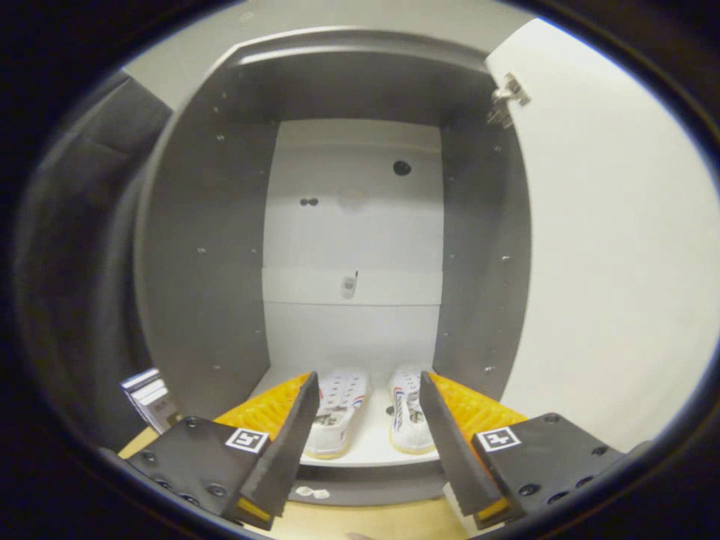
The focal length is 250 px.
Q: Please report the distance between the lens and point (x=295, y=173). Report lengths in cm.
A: It's about 46.1 centimetres away.
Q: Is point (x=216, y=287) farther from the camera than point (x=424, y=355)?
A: Nope
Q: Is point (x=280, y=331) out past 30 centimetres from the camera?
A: Yep
